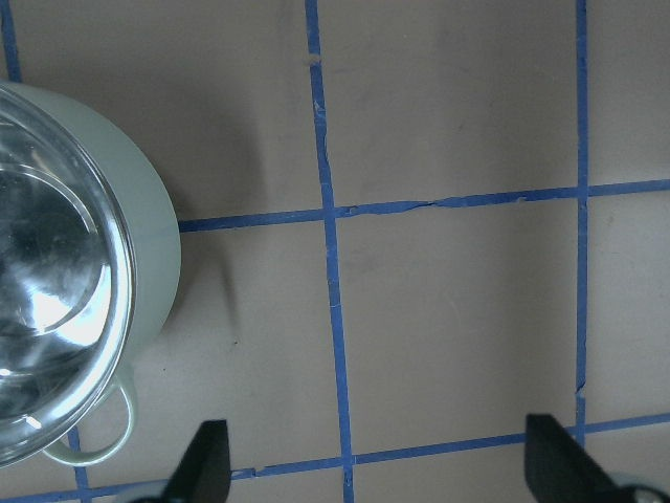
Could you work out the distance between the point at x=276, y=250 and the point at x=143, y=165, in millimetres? 128 mm
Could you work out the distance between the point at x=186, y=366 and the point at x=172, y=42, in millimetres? 276 mm
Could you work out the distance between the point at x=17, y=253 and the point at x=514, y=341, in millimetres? 432 mm
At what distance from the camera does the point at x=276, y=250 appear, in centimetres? 42.6 cm
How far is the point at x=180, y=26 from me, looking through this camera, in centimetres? 39.2 cm
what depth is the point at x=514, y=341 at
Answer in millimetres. 461 mm
